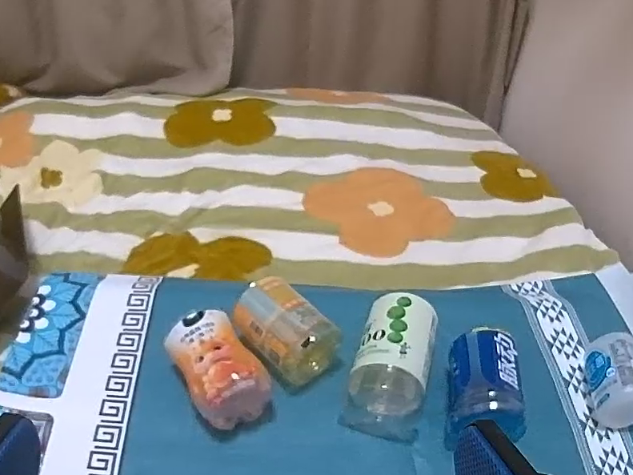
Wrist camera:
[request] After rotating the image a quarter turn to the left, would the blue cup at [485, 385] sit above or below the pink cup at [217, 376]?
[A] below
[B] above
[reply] B
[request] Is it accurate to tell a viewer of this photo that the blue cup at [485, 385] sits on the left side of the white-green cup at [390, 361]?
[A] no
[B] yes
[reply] A
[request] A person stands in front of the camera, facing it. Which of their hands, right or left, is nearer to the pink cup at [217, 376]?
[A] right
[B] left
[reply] A
